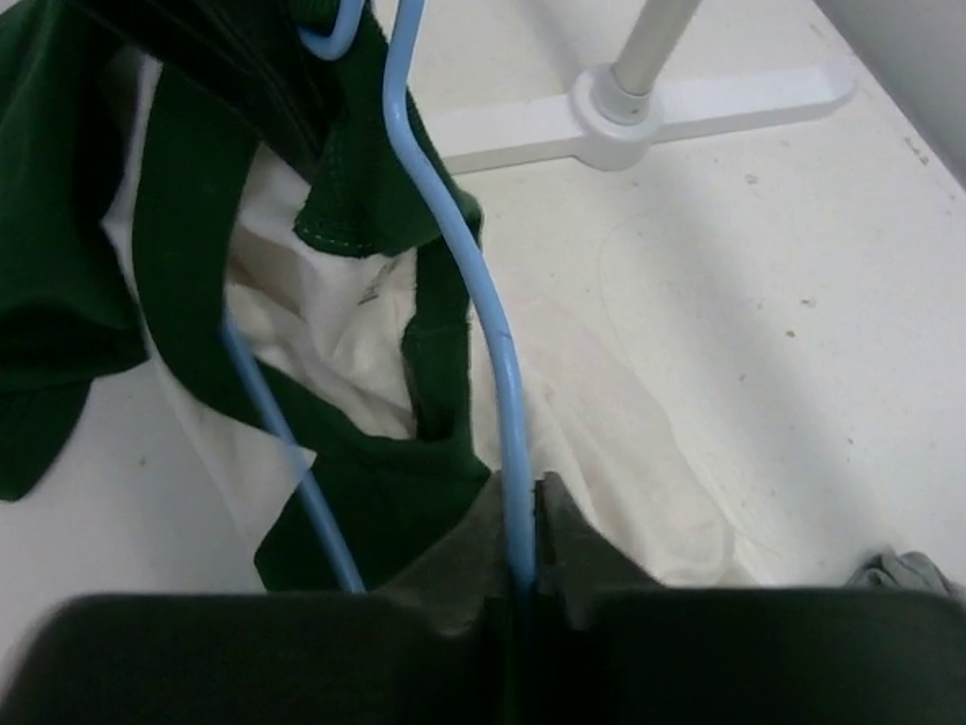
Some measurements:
1. Is the grey garment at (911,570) positioned to the left or right of the gripper in this frame?
(A) left
(B) right
B
2. How far is it, along the gripper's heading, from the fingertips to the grey garment?
(A) 9.1 cm
(B) 2.6 cm
(C) 6.0 cm
(D) 4.0 cm
C
